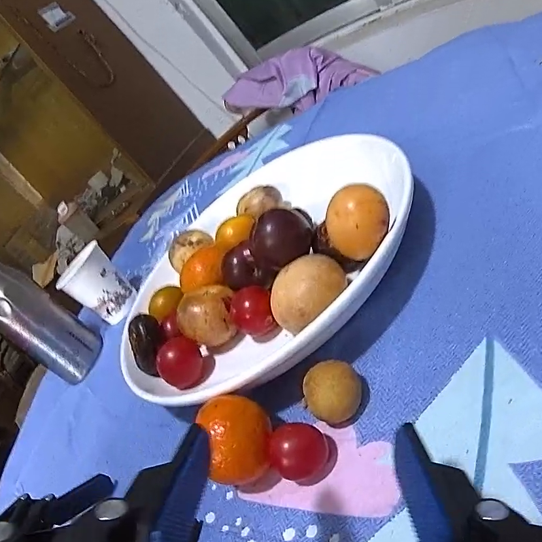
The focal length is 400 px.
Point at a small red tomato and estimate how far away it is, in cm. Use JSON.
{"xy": [299, 452], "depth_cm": 16.8}
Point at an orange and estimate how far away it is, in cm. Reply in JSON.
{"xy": [237, 425], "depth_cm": 17.5}
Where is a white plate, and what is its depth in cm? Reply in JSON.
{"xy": [306, 174], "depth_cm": 33.6}
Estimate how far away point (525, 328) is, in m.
0.162
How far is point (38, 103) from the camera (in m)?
1.155
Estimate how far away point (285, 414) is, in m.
0.213
